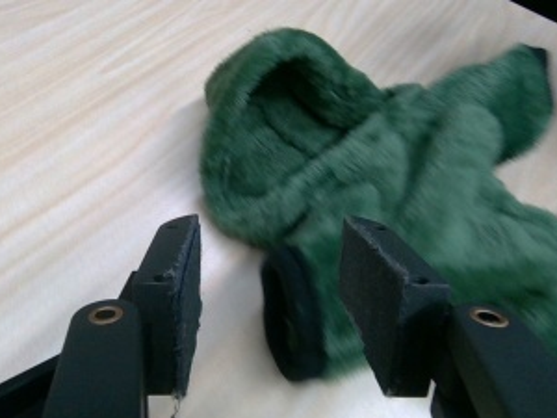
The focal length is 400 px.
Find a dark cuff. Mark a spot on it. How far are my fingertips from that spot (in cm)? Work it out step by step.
Where the fingertips would meet: pixel (272, 246), depth ~ 11.2 cm
Dark cuff: pixel (294, 311), depth ~ 14.6 cm
Forward = object depth - fingertip depth = 14.6 - 11.2 = 3.4 cm
Right of the fingertips ~ 1.1 cm
Down from the fingertips ~ 2.6 cm
Total distance = sqrt(forward**2 + right**2 + down**2) = sqrt(3.4**2 + 1.1**2 + 2.6**2) = 4.4 cm
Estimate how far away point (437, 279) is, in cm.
7.3
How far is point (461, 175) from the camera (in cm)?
16.9
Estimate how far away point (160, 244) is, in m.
0.088
